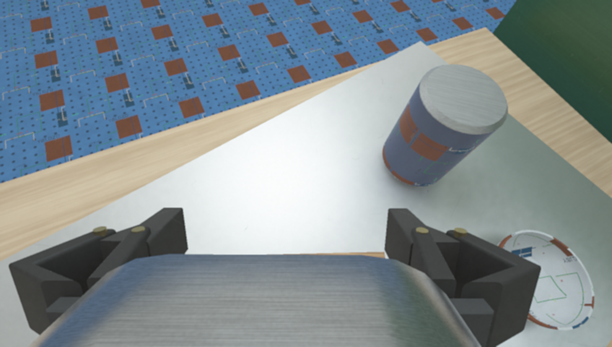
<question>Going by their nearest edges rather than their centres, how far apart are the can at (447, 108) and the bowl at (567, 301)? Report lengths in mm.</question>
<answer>79 mm</answer>
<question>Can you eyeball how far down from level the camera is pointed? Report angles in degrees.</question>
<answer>63 degrees</answer>
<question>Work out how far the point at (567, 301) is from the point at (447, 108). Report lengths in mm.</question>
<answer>215 mm</answer>
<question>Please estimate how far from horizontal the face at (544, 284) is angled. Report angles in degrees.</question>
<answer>0 degrees</answer>
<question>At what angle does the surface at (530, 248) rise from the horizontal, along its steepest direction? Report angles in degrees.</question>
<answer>45 degrees</answer>
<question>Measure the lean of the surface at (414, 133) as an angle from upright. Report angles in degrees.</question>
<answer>0 degrees</answer>
